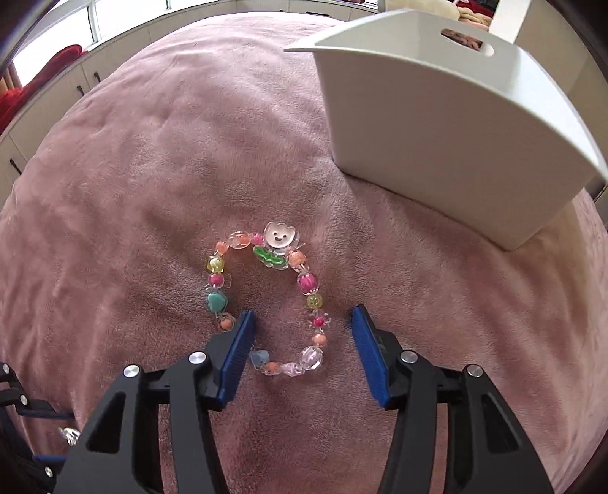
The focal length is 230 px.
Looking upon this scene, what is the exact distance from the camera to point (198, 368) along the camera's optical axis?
6.8cm

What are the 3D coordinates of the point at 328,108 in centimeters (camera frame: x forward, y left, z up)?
(11.4, -1.4, 8.3)

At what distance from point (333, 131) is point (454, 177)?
0.077 m

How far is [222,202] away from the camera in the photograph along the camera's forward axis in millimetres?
128

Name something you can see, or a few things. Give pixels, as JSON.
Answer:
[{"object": "red cloth", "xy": [41, 72]}, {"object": "window", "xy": [125, 15]}]

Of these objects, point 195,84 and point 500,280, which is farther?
point 195,84

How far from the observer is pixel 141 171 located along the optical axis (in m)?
0.132

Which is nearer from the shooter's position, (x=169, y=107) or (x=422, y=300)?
(x=422, y=300)

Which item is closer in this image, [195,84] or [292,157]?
[292,157]

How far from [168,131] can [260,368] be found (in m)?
0.186

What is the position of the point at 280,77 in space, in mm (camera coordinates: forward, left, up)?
(187, 24, 178)

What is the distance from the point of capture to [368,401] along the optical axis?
0.296 feet

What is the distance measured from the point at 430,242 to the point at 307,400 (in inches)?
4.37

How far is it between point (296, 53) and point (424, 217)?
0.843 feet

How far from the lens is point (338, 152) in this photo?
142 millimetres

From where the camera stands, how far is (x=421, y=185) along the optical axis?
0.125 meters

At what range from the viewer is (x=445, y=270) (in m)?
0.118

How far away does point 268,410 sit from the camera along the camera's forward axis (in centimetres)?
9.0
